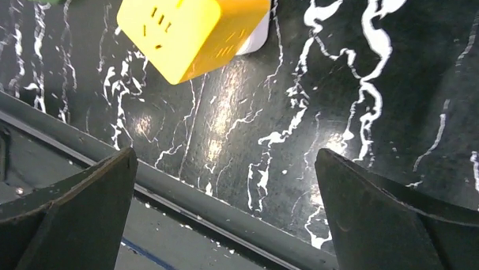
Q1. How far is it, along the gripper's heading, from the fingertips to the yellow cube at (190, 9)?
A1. 2.6 inches.

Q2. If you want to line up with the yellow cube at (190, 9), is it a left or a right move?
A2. Left.

